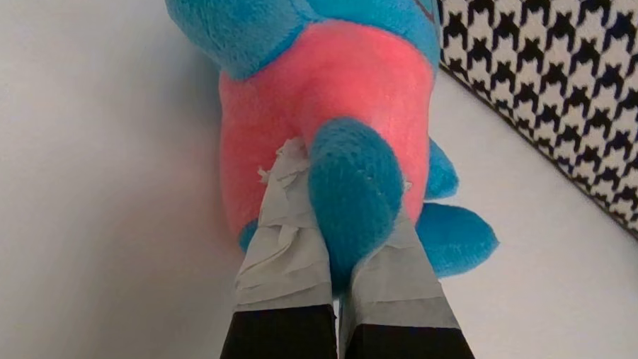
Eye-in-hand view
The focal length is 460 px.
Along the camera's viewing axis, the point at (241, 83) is one hundred forty-one millimetres out.
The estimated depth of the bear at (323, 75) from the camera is one hundred twenty-nine millimetres.
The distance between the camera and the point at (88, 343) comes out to one hundred twenty-three millimetres.
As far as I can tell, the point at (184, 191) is one hundred sixty-two millimetres from the camera.
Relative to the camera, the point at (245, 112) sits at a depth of one hundred forty-one millimetres.
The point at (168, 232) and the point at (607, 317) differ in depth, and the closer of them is the point at (168, 232).
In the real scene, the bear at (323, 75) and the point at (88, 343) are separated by ninety-nine millimetres, point to point.
